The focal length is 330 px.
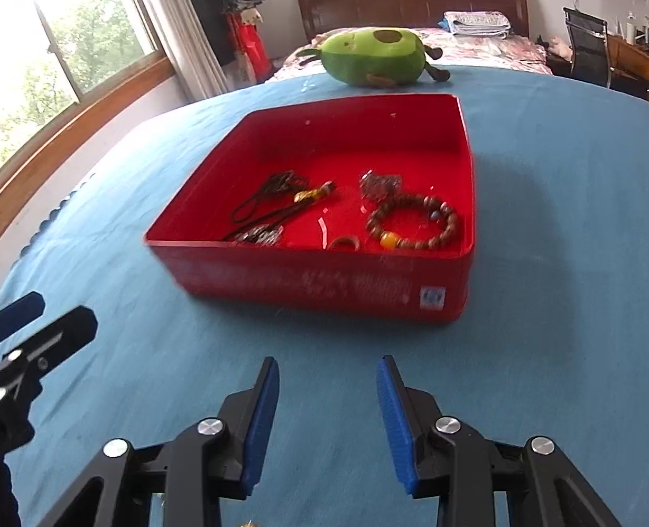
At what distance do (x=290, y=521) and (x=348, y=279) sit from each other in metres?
0.152

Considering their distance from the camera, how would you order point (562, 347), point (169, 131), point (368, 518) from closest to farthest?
1. point (368, 518)
2. point (562, 347)
3. point (169, 131)

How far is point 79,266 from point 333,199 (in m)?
0.375

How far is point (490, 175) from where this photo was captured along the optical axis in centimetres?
28.8

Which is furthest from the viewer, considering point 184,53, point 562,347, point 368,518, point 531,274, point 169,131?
point 184,53

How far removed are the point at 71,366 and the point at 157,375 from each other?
13.9cm

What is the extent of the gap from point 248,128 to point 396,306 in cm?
28.8

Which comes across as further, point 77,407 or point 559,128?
point 559,128

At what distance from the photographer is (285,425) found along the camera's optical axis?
0.185 metres

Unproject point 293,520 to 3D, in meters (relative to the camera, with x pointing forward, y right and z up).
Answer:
(0.144, -0.019, -0.147)

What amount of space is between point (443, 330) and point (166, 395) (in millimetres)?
210

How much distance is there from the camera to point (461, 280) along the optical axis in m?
0.172

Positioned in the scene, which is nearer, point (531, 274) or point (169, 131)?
point (531, 274)

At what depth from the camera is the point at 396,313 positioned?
0.681 ft

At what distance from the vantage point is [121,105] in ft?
4.409

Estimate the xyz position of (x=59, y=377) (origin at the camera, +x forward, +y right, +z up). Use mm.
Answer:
(251, -291, -119)

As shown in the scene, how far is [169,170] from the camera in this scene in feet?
1.554

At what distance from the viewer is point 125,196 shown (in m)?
0.471

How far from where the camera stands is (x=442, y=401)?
0.565ft

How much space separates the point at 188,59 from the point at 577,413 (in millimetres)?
2165

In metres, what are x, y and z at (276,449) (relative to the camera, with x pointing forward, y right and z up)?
(0.175, -0.030, -0.114)

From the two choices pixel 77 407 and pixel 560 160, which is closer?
pixel 77 407

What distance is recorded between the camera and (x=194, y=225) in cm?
29.6
